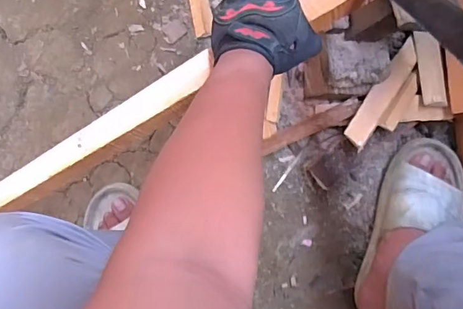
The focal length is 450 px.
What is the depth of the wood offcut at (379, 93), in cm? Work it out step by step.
Opposite edges: (414, 45), (352, 144)
True size ~ 17.6 cm
Size in pixels = sqrt((414 - 352)**2 + (144 - 45)**2) = 117 px
Distance = focal length * true size / size in pixels = 450 * 17.6 / 117 = 67.7 cm
